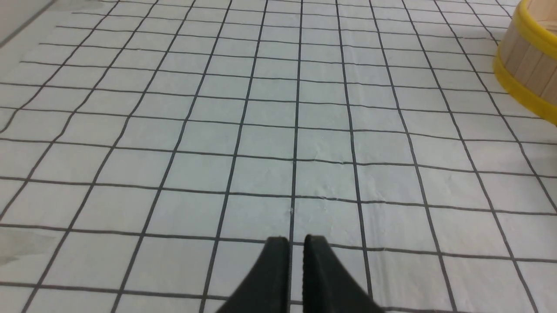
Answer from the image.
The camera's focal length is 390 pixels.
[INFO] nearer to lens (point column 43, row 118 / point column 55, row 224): point column 55, row 224
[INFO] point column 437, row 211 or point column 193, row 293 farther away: point column 437, row 211
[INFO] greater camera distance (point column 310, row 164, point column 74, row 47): point column 74, row 47
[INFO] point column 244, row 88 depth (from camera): 38.5 cm
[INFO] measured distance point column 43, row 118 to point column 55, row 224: 12.4 cm
